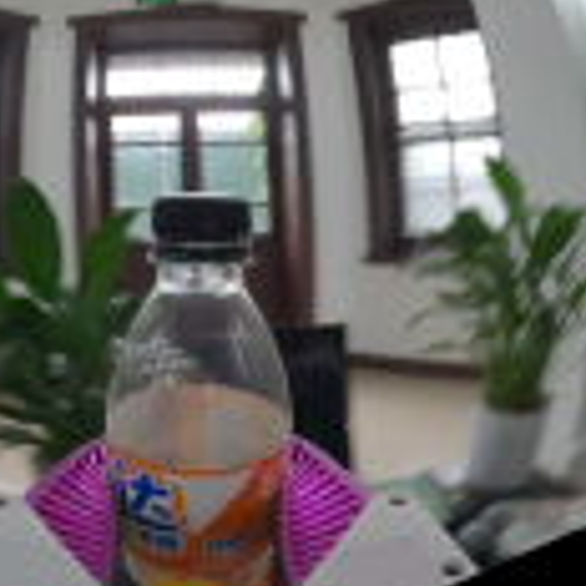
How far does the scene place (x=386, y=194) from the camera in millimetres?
3292

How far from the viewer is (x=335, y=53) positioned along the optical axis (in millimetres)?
3181

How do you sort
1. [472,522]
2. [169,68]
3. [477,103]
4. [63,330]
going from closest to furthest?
[63,330] < [472,522] < [477,103] < [169,68]

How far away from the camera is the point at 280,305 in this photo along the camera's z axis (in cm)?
367.5

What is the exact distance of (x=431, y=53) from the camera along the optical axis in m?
2.98

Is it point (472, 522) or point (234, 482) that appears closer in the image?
point (234, 482)

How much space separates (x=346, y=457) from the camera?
3.542ft

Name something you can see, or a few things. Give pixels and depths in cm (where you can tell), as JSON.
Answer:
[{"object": "clear plastic bottle", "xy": [199, 416]}, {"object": "dark wooden door", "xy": [194, 138], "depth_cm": 345.6}]

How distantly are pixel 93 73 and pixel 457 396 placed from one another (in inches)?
144.73

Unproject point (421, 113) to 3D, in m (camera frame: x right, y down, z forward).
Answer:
(1.066, -1.341, 3.145)

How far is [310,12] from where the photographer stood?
3.09 m

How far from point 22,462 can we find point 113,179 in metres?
2.40

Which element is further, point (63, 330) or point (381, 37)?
point (381, 37)

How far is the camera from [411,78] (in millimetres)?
3134

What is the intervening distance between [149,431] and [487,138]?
3347 millimetres

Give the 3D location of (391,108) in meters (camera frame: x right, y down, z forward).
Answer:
(0.840, -1.413, 3.231)

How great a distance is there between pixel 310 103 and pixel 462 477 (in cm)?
305.9

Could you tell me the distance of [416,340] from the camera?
3.25 meters
